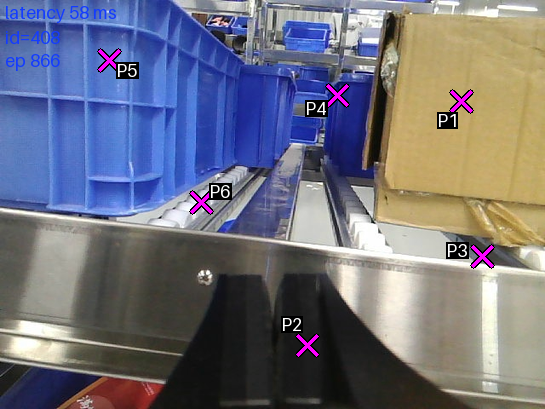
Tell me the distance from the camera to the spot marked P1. 0.381 m
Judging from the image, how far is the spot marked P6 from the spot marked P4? 0.389 m
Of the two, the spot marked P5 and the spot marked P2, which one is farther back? The spot marked P5
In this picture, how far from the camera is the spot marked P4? 0.723 m
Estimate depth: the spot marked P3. 0.411 m
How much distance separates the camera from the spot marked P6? 0.428 m
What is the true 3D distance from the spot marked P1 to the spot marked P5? 0.294 m
